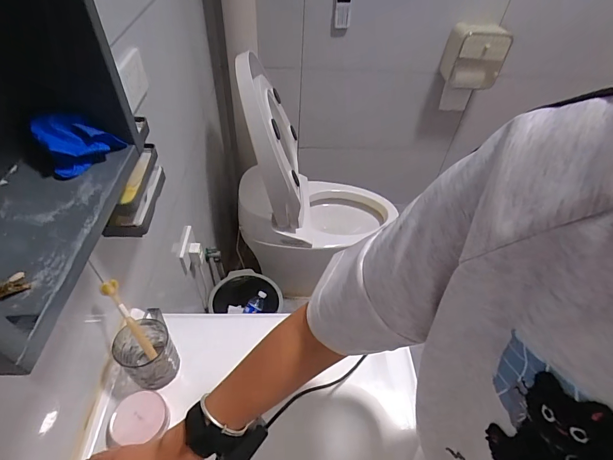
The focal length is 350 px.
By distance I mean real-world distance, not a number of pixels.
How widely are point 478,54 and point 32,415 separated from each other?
1735 millimetres

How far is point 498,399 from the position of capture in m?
0.218

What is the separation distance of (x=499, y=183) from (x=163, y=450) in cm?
41.9

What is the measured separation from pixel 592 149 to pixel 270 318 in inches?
22.48

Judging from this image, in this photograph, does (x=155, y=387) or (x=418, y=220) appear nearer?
(x=418, y=220)

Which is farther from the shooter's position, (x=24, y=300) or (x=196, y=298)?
(x=196, y=298)

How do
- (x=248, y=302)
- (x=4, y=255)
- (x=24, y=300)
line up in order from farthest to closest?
(x=248, y=302) > (x=4, y=255) > (x=24, y=300)

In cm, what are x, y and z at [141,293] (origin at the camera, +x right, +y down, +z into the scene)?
(-73.4, 28.4, 155.0)

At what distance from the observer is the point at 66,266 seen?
10.38 inches

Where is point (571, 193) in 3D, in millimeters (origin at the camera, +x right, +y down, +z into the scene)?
(129, -18, 169)

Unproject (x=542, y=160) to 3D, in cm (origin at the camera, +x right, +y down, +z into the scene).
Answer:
(12.2, -3.6, 18.0)

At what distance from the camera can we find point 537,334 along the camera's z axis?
0.617 feet

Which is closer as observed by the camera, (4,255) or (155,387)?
(4,255)

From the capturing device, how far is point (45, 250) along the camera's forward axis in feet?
0.896

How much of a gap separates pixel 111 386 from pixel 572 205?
633 mm

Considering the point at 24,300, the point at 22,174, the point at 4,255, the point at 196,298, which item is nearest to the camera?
the point at 24,300

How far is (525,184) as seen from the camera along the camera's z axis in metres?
0.183

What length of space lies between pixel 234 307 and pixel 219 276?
164 millimetres

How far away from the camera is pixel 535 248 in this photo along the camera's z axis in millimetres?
185

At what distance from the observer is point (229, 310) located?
146.7cm

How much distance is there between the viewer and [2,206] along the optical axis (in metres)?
0.302

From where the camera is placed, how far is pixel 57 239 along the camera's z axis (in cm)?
28.1

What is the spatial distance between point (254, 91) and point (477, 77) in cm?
97.8
